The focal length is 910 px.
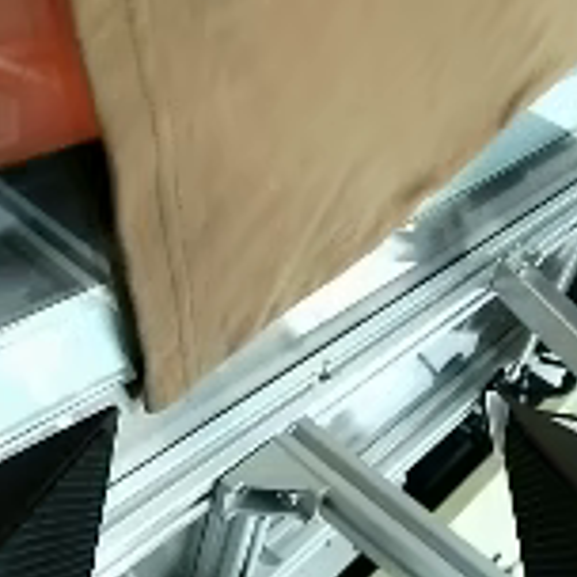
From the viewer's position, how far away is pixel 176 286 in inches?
10.46

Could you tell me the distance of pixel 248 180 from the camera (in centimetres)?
27.2

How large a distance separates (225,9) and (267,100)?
0.124 ft

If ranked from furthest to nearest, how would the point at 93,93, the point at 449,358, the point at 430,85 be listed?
the point at 449,358, the point at 430,85, the point at 93,93

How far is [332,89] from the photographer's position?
0.926 feet

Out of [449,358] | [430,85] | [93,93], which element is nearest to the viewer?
[93,93]

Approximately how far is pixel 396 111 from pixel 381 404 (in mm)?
207

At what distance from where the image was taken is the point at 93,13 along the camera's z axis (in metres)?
0.195

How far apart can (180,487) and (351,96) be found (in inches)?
5.79

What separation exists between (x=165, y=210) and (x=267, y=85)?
4.6cm

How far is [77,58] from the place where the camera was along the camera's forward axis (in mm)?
200

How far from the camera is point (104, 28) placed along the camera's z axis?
0.200m

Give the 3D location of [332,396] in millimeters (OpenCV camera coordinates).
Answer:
(18, 45, 380)

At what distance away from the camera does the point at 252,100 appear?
25.4 centimetres

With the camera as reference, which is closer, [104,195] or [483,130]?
[104,195]

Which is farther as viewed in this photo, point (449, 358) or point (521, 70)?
point (449, 358)

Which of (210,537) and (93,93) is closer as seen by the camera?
(93,93)

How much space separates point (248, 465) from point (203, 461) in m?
0.020

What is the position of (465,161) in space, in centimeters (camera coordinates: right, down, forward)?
(7.6, -5.5, 39.0)

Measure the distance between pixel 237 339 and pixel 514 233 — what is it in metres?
0.208

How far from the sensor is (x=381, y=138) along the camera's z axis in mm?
324

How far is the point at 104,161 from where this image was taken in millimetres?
228

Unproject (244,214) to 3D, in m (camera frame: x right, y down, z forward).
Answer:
(-0.013, -0.023, 0.280)
